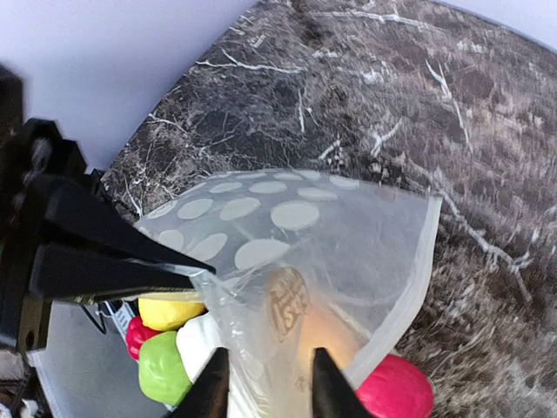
> What is the lateral distance, with direction, from the gripper tips to the red pepper @ <137, 334>? Round it.
15 centimeters left
> Along the gripper's pointing direction, would the red pepper @ <137, 334> lie beyond a 20 centimeters advance?
no
